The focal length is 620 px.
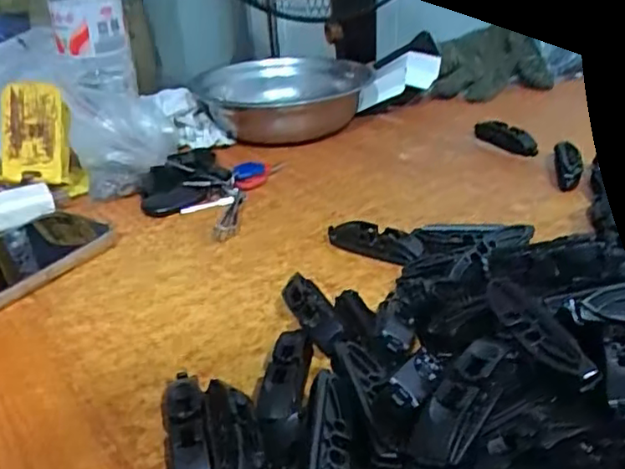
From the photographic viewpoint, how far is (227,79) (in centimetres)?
73.6

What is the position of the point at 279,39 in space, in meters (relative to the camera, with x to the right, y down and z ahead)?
(-0.080, -0.467, 1.497)

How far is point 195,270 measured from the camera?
44.8cm

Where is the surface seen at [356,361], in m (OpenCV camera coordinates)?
(0.021, 0.060, 0.294)

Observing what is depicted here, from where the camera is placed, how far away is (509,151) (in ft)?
1.938

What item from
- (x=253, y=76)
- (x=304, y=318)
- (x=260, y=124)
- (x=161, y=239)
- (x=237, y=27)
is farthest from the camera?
(x=237, y=27)

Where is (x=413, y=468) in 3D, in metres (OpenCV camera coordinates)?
(0.038, 0.088, 0.235)

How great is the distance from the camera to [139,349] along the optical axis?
0.369 m

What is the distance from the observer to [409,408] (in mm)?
252

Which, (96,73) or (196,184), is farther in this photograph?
(96,73)

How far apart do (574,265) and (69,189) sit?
43.6 cm

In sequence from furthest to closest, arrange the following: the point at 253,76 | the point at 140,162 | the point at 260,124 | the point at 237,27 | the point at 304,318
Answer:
the point at 237,27, the point at 253,76, the point at 260,124, the point at 140,162, the point at 304,318

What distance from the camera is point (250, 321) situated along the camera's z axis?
15.24 inches

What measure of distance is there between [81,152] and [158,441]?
0.355m

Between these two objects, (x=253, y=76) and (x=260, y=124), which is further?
(x=253, y=76)

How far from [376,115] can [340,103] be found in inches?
3.90

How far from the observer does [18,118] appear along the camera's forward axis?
57.2cm

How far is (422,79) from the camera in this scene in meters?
0.712

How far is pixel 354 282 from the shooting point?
16.30 inches

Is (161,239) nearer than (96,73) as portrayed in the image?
Yes

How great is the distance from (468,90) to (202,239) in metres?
0.429

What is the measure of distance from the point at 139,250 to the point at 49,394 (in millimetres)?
159

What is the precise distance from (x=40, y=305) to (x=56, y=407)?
11.0 cm
